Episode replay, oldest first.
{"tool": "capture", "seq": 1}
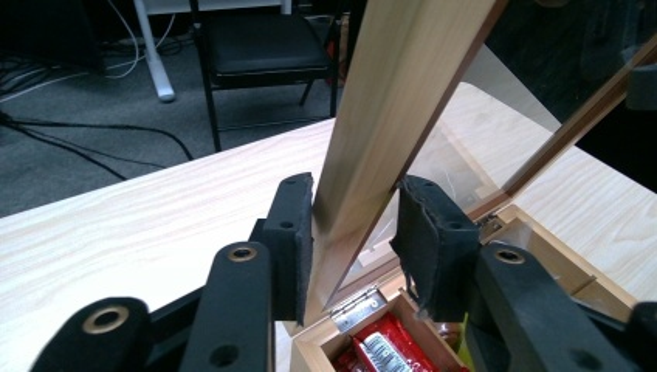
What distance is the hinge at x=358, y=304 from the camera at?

8.6 inches

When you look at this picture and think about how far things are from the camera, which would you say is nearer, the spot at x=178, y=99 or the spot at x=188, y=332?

the spot at x=188, y=332

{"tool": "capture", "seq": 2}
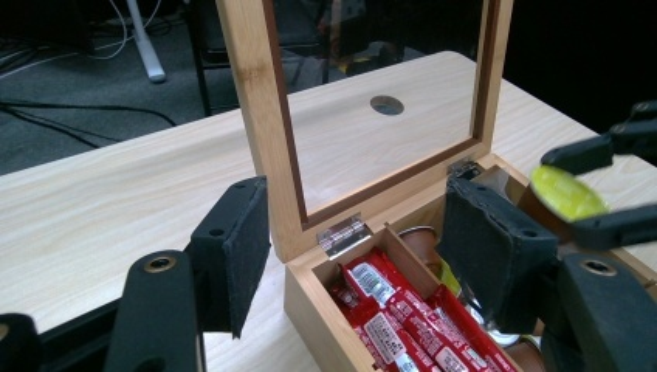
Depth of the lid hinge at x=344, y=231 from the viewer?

9.4 inches

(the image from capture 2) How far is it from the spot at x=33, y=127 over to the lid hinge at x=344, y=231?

59.0 inches

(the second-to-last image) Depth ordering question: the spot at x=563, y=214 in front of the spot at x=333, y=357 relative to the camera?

no

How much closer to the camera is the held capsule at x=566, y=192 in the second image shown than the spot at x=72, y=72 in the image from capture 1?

54.3 inches

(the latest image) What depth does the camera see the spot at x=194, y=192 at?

13.5 inches

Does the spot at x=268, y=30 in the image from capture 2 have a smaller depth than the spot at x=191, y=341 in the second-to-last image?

no

